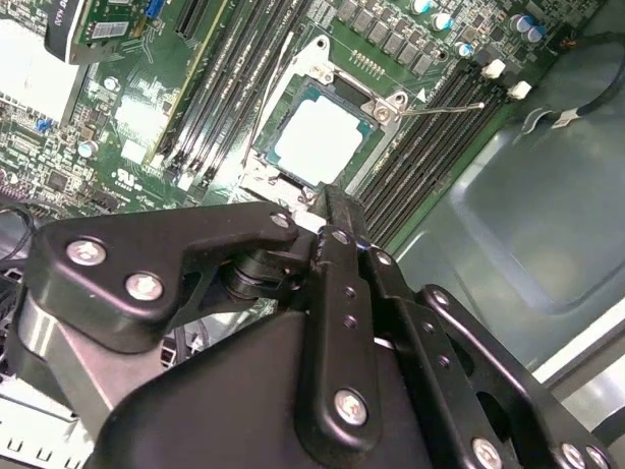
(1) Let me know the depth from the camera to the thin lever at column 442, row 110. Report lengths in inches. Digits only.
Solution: 9.4
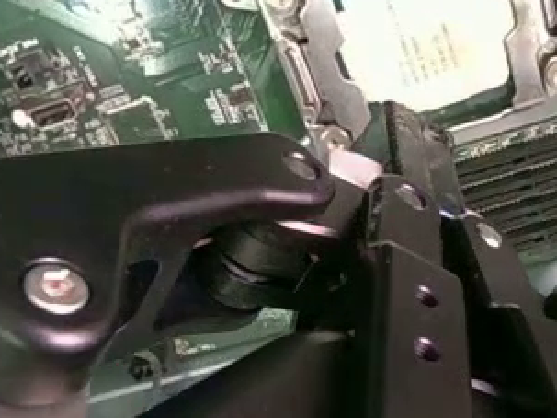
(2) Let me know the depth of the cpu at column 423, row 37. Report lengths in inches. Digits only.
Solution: 8.0
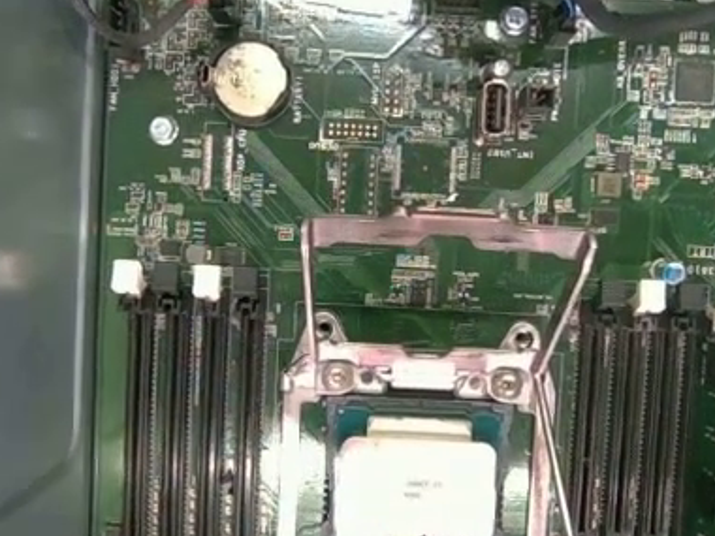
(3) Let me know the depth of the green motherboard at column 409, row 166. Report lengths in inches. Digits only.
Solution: 8.2
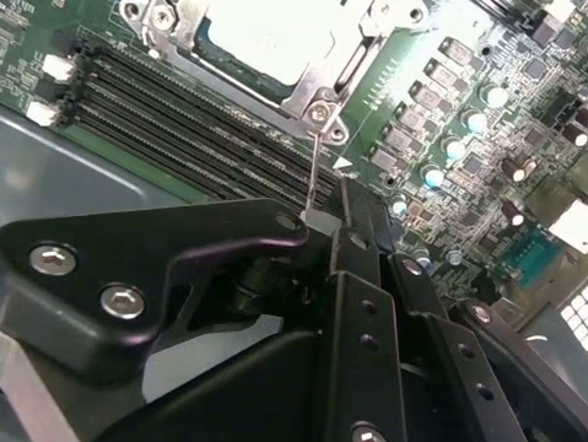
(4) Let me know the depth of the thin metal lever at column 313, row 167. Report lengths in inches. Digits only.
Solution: 8.5
